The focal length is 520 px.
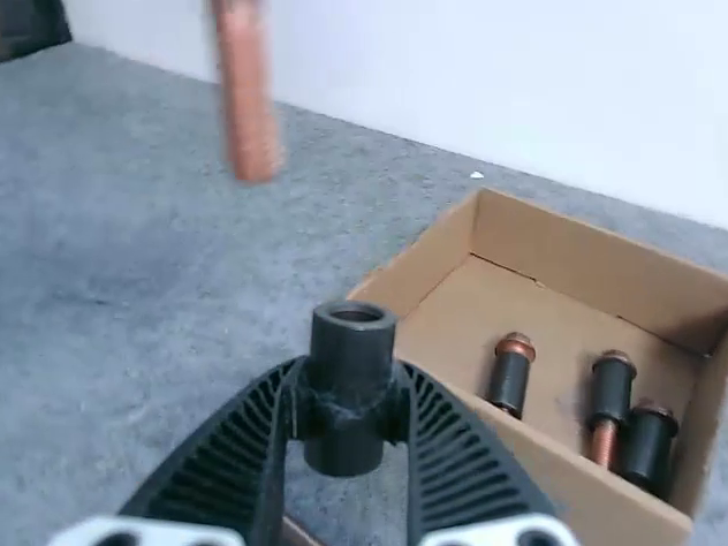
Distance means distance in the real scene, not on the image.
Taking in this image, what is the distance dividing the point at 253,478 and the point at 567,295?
0.27 m

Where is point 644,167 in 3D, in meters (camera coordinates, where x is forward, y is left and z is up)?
(0.396, -0.216, 0.081)

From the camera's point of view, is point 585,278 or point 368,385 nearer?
point 368,385

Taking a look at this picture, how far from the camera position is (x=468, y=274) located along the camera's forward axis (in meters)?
0.33

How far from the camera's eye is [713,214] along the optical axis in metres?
0.39

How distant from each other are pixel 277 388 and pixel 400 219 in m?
0.28

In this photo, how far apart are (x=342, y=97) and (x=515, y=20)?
0.18m

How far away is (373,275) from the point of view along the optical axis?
0.25 m

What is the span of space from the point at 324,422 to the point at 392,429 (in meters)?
0.02

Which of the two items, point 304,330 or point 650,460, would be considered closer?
point 650,460

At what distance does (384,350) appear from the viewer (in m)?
0.11

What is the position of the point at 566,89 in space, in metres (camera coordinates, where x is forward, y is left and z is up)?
(0.396, -0.155, 0.141)

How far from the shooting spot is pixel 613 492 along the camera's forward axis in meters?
0.17

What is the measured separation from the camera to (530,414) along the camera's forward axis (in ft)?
0.82

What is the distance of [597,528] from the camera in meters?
0.19

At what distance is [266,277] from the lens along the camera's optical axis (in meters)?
0.33

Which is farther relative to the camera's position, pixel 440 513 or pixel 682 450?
pixel 682 450
